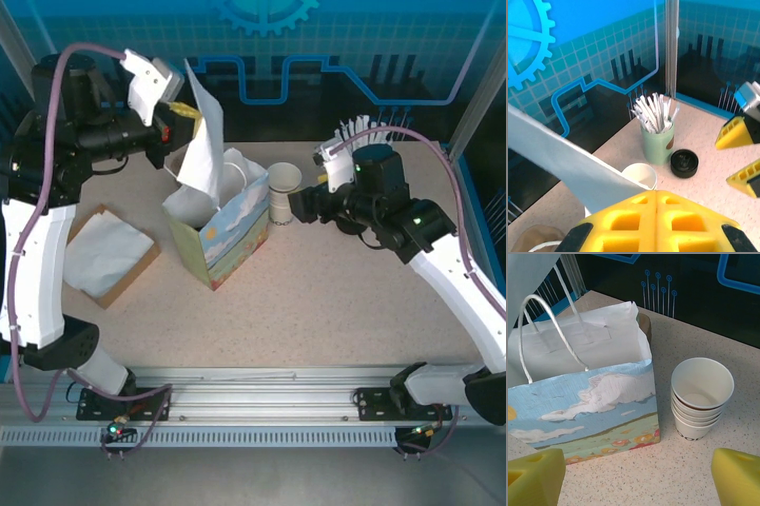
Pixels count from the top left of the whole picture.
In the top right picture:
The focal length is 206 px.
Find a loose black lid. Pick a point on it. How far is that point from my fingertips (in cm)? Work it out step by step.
Where the fingertips would meet: pixel (656, 201), depth ≈ 9.3 cm
Loose black lid: pixel (684, 162), depth ≈ 67.9 cm
Forward = object depth - fingertip depth = 67.9 - 9.3 = 58.6 cm
Right of the fingertips ≈ 9.9 cm
Down from the fingertips ≈ 8.6 cm
Total distance = sqrt(forward^2 + right^2 + down^2) = sqrt(58.6^2 + 9.9^2 + 8.6^2) = 60.0 cm
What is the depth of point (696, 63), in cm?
88.0
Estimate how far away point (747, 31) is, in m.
0.687
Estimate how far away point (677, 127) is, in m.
0.852
